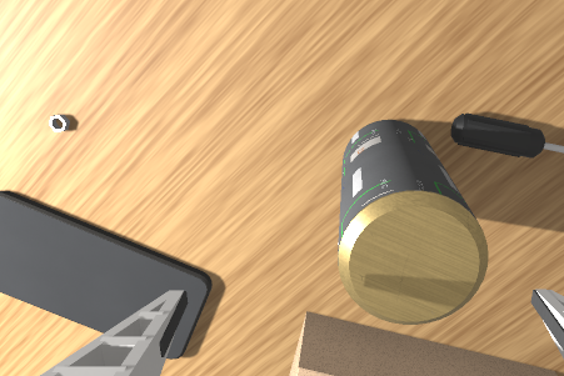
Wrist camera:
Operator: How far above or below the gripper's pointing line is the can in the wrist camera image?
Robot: Up by 1.2 centimeters
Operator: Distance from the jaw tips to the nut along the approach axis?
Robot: 16.5 centimeters
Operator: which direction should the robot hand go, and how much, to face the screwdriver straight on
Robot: Right by 10.0 centimeters / up by 1.2 centimeters
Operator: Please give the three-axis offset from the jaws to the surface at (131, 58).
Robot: Left by 12.2 centimeters / up by 5.2 centimeters / forward by 16.6 centimeters
